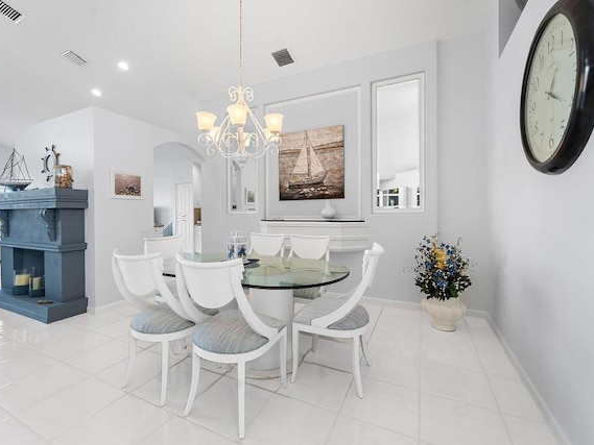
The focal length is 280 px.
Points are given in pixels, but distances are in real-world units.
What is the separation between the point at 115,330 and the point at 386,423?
2.64 metres

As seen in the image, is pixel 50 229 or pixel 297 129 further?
pixel 297 129

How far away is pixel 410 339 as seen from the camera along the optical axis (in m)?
2.66

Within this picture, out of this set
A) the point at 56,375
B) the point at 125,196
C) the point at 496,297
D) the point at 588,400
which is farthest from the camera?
the point at 125,196

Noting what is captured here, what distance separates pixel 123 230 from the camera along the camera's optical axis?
354cm

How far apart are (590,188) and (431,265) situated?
5.62 feet

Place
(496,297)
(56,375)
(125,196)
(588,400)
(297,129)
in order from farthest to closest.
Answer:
(297,129) → (125,196) → (496,297) → (56,375) → (588,400)

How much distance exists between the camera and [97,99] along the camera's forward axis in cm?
482

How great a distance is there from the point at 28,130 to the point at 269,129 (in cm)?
387

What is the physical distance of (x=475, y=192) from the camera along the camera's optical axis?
323cm

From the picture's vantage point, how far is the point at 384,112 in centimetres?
383

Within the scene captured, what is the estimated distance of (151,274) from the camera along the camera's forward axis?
1.77 m

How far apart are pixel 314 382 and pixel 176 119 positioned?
5316mm

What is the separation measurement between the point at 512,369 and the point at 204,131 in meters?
3.17

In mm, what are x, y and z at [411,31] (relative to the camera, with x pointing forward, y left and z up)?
(3267, -1316, 2205)

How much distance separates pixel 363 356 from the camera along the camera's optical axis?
2309 mm

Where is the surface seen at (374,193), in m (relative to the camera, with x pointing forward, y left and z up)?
(3.70, -1.01, 0.38)

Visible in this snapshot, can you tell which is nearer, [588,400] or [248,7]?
[588,400]

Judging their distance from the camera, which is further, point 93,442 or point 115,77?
point 115,77

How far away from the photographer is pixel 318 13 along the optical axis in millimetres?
3113

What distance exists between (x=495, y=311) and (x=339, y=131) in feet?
9.07

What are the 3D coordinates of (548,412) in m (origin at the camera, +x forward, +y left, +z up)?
(1.59, -1.38, -1.05)

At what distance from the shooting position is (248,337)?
5.25 ft
